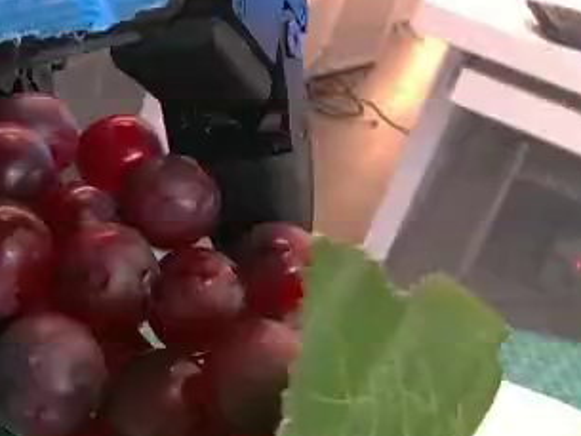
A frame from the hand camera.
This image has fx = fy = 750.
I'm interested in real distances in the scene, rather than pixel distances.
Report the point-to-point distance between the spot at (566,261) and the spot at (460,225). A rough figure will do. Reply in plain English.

Just about 0.2 m.

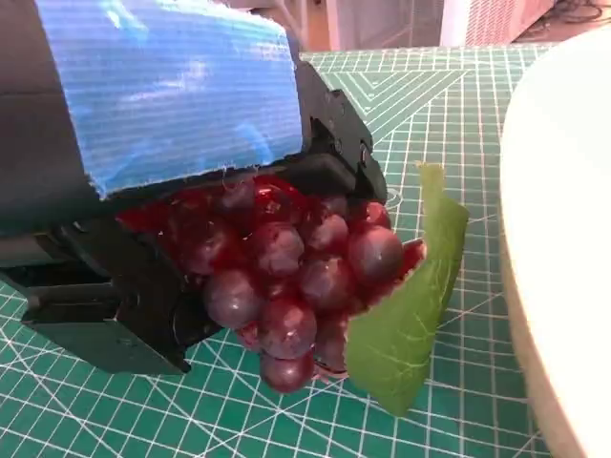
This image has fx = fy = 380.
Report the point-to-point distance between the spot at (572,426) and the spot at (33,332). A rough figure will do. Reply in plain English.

Just about 0.2 m.

